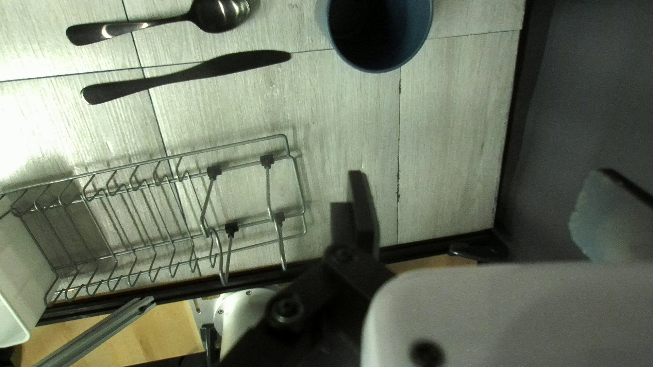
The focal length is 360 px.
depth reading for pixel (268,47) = 16.7 inches
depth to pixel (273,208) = 20.5 inches
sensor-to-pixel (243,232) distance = 20.8 inches
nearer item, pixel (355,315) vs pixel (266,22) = pixel (355,315)
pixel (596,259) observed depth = 5.4 inches
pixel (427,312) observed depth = 2.9 inches
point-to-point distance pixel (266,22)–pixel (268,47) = 1.0 inches
